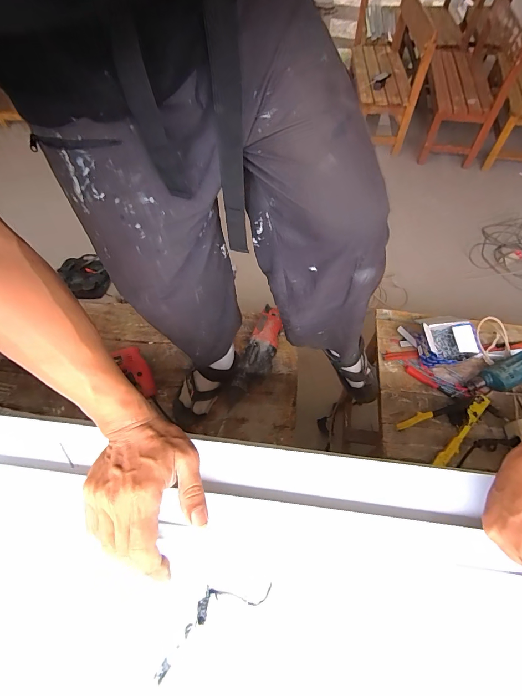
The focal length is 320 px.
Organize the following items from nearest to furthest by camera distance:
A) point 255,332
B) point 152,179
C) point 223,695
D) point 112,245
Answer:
point 152,179 → point 112,245 → point 255,332 → point 223,695

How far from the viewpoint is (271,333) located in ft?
3.147

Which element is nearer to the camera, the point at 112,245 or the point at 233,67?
the point at 233,67

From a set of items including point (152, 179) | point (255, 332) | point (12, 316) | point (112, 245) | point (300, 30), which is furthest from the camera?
point (255, 332)

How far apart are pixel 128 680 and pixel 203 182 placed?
5.997 ft

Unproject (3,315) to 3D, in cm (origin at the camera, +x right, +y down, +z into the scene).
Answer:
(-21.2, -2.7, 26.4)

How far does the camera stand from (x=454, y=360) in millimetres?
853

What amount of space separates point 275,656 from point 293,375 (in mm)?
1126

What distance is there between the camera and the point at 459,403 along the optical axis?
2.876 feet

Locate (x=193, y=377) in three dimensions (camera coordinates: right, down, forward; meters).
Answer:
(-0.194, 0.083, 0.917)

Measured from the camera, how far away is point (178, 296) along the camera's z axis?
1.941 feet

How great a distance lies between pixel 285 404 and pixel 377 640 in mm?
1082

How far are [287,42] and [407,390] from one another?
82.1 centimetres

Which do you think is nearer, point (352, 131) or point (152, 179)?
point (352, 131)

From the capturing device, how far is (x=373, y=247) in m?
0.424

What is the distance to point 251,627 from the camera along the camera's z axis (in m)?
1.281

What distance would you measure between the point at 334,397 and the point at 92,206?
4.517 ft

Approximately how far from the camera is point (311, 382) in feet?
5.513

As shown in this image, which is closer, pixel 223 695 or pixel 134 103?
pixel 134 103

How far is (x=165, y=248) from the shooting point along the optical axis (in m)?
0.503

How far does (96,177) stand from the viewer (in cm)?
42.5

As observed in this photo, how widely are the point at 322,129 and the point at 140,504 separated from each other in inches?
16.23

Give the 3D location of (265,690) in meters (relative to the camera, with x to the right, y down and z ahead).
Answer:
(0.017, 1.267, 1.187)
